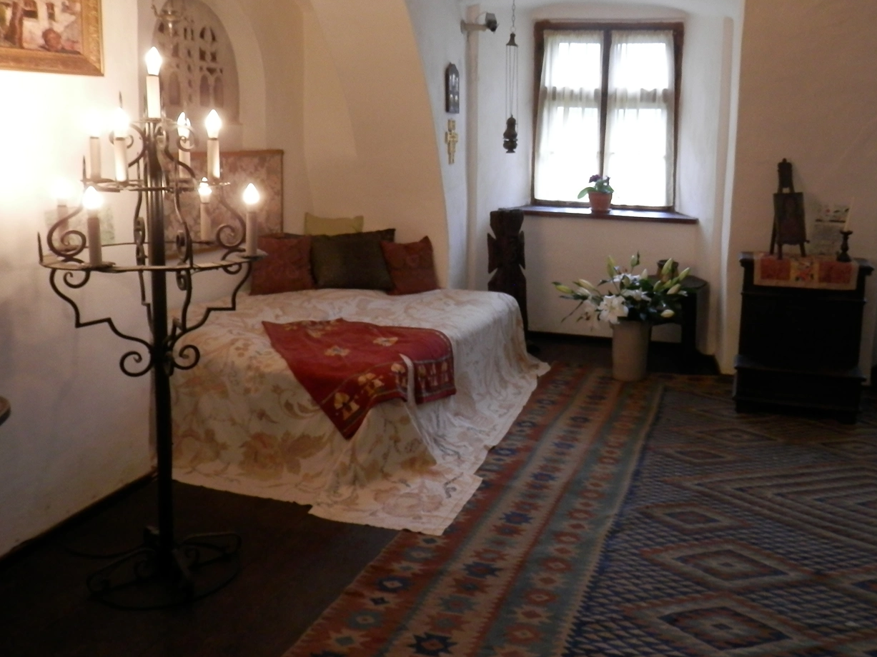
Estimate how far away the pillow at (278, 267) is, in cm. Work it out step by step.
Opposite edges: (249, 284), (315, 284)
Physical span: about 40.1 cm
Apparent span = 315 - 249 = 66 px
Focal length: about 830 px
Distance = focal length * physical span / apparent span = 830 * 40.1 / 66 = 504.3 cm
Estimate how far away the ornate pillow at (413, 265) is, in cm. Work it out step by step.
Opposite edges: (406, 243), (414, 293)
Physical span: about 32.1 cm
Apparent span = sqrt((414 - 406)^2 + (293 - 243)^2) = 51 px
Distance = focal length * physical span / apparent span = 830 * 32.1 / 51 = 522.4 cm
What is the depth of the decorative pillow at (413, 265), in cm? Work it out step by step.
Opposite edges: (406, 243), (414, 293)
Physical span: about 32.1 cm
Apparent span = sqrt((414 - 406)^2 + (293 - 243)^2) = 51 px
Distance = focal length * physical span / apparent span = 830 * 32.1 / 51 = 522.4 cm
